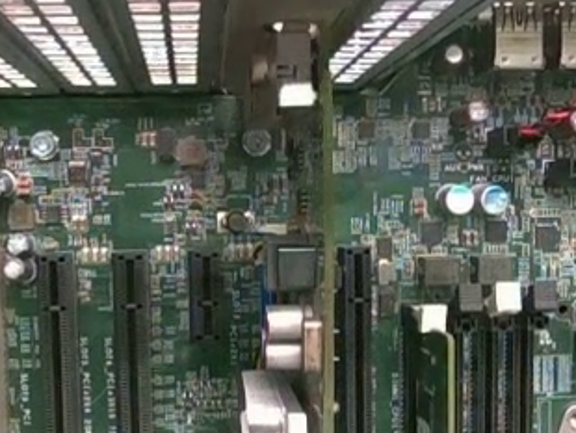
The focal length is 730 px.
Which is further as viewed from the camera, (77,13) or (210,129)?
(210,129)

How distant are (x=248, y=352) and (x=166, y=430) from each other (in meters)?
0.03

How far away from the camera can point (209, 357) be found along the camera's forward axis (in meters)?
0.20

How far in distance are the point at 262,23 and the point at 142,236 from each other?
90 millimetres

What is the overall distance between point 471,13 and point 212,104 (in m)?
0.09

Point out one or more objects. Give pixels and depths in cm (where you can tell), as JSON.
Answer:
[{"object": "gpu", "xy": [277, 428]}, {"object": "case", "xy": [281, 56]}, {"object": "green motherboard", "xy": [101, 171], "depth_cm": 20.1}]

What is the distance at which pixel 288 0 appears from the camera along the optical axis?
0.388 ft

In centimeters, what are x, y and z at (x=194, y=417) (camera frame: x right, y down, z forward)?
(-2.7, 5.7, 20.4)

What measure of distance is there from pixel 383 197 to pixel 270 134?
3.7 cm

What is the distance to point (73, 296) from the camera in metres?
0.20

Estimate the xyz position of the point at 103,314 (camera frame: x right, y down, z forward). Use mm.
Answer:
(-52, 28, 200)

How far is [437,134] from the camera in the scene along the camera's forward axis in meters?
0.21

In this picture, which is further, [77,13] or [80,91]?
[80,91]

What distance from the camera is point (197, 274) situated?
0.20 m

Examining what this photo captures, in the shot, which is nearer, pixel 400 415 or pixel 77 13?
pixel 77 13

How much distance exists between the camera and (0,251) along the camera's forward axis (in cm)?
19.3

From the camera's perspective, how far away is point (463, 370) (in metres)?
0.21

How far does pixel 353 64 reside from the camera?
0.570ft
